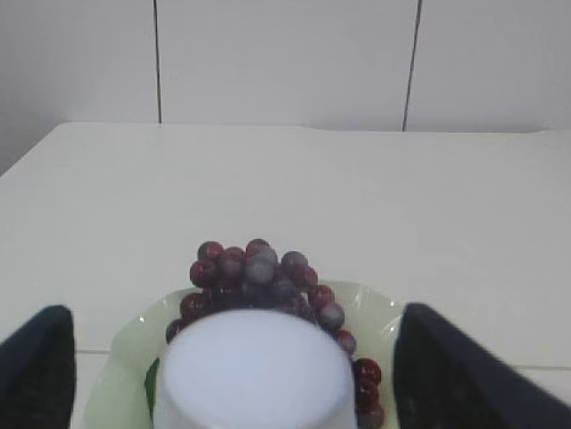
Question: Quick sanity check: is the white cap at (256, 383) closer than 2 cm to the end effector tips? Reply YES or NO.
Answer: YES

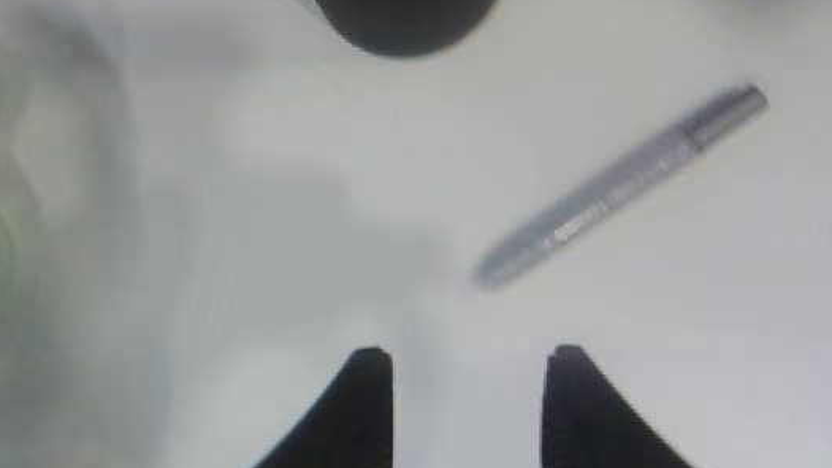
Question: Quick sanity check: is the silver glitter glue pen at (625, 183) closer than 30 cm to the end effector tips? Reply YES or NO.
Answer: YES

